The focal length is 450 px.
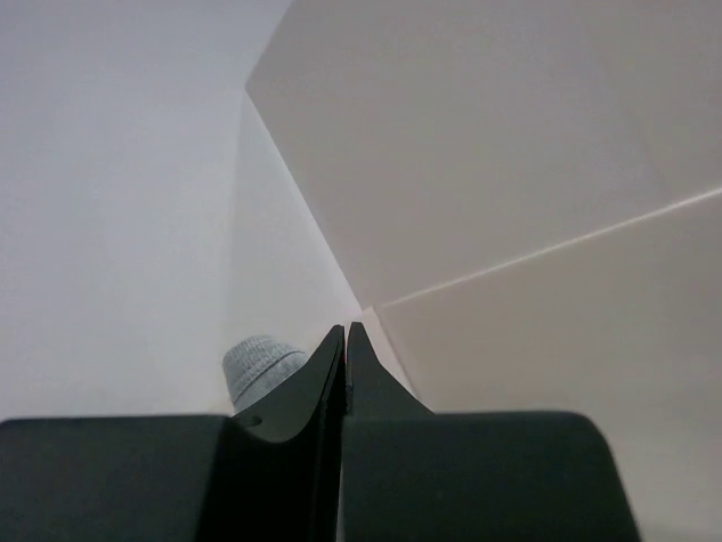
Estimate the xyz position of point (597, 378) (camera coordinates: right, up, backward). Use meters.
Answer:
(0.377, -0.171, -0.707)

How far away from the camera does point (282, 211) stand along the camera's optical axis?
97.9 centimetres

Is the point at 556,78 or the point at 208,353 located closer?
the point at 556,78

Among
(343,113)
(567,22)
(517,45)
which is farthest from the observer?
(343,113)

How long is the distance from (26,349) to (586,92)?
83.9 cm

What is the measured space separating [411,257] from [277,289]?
0.925 feet

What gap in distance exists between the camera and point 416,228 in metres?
0.880

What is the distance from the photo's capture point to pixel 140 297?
0.738 metres

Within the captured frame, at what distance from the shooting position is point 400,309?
39.33 inches

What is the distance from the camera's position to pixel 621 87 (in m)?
0.562

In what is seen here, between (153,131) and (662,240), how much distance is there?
0.833 meters

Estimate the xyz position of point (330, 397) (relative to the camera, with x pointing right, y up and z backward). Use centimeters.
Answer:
(-0.6, -2.5, -8.9)

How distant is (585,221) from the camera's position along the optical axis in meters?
0.651

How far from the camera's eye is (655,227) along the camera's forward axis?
0.567 metres

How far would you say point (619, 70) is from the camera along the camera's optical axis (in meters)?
0.556

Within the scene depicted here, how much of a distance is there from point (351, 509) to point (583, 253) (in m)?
0.700

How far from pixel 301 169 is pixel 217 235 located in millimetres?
291

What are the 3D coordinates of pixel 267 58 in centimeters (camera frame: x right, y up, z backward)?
(-20.7, 46.9, -99.3)

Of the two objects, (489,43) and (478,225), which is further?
(478,225)

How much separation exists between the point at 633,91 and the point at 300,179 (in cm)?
70.8

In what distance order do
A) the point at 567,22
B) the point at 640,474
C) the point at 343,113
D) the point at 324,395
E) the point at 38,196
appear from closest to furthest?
the point at 324,395
the point at 567,22
the point at 38,196
the point at 640,474
the point at 343,113

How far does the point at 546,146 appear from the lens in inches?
25.63

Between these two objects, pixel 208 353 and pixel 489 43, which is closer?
pixel 489 43
